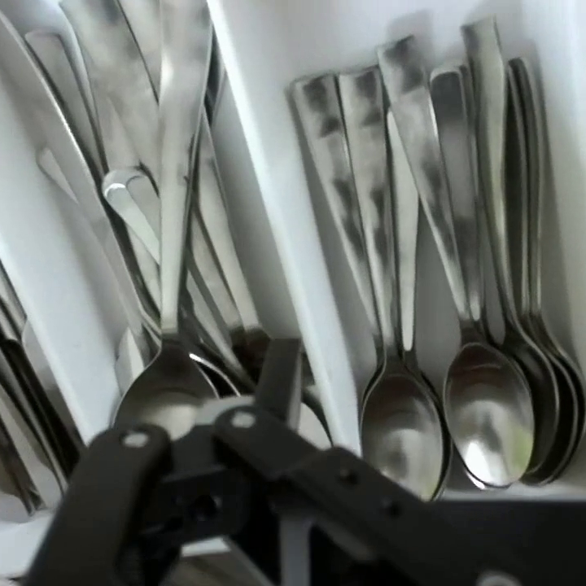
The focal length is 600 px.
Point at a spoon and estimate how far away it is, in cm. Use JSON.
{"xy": [487, 400], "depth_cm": 26.5}
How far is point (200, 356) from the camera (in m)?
0.285
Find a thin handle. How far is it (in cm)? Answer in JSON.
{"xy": [400, 55], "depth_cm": 23.4}
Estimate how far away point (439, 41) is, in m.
0.234
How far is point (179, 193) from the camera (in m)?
0.255
